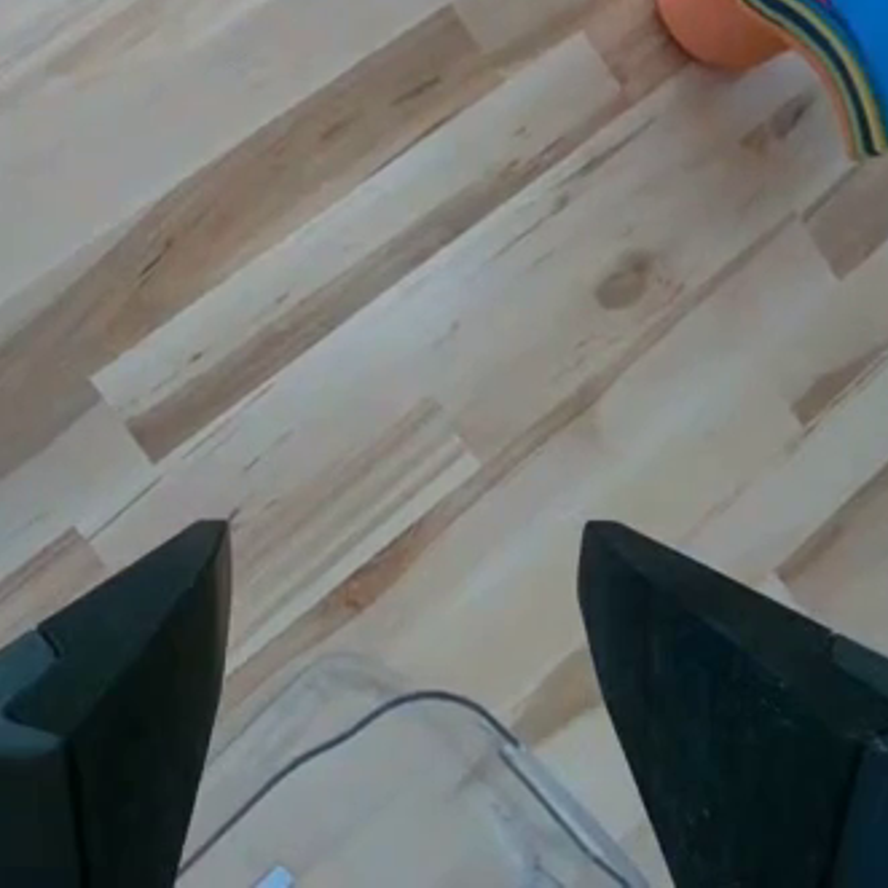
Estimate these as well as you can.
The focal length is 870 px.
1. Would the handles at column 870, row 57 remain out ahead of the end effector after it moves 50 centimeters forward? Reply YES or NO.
NO.
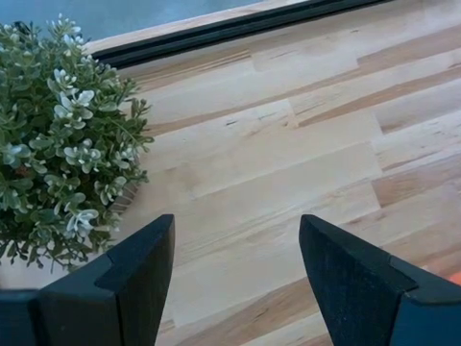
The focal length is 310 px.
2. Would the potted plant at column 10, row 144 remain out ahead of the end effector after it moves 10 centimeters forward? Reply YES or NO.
NO.
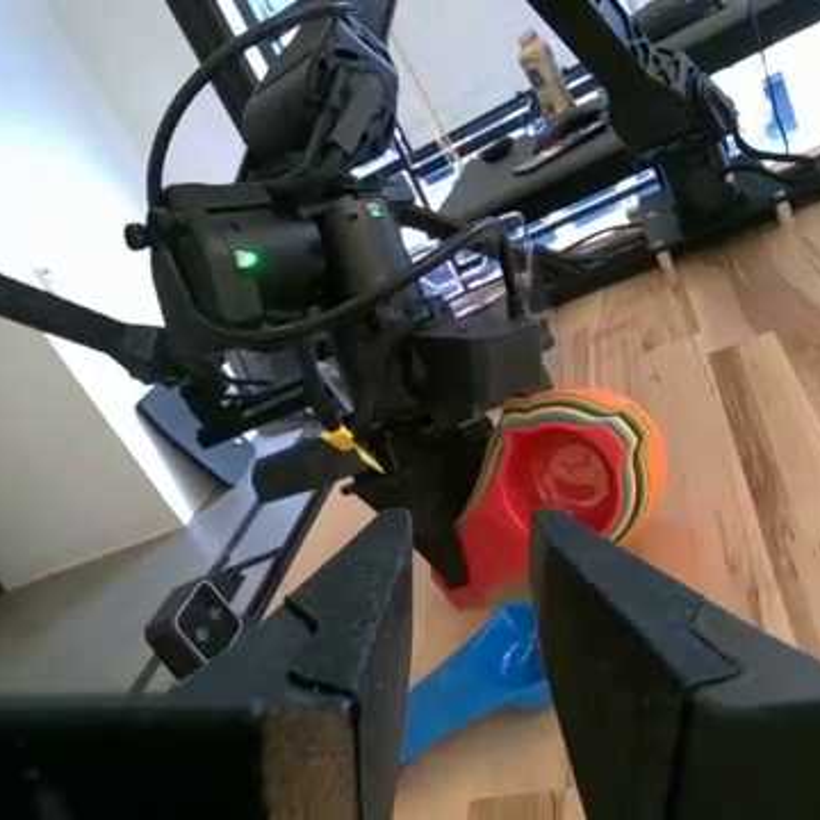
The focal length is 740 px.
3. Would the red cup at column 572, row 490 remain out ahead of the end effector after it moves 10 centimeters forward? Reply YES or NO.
YES.
